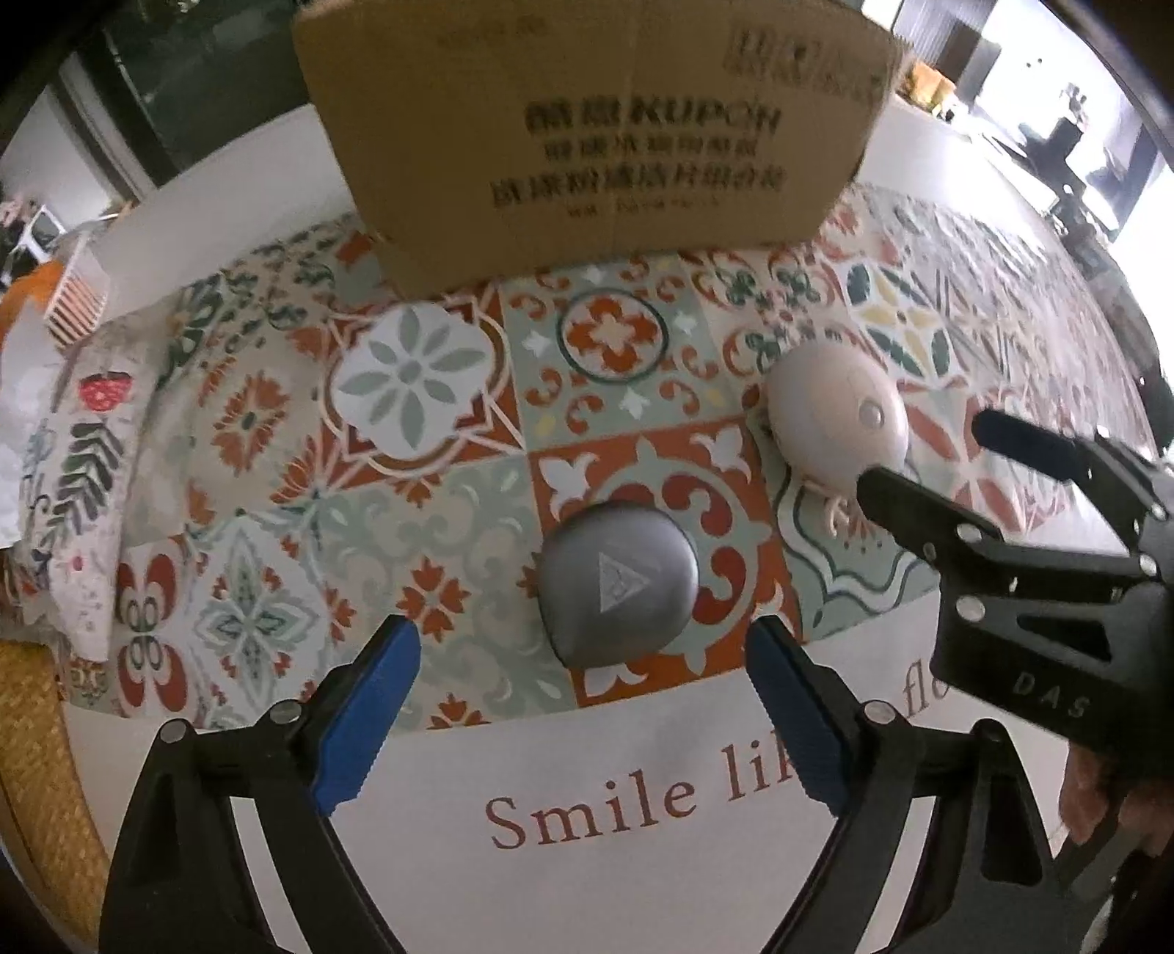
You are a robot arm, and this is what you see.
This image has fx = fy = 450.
If this photo were flipped left-to-right, on which side would the floral cloth at x=348, y=459 appear, left or right?
A) left
B) right
B
To get the floral cloth at x=348, y=459 out of the picture by the shortest sideways route, do I slide it right or left?
A) left
B) right
A
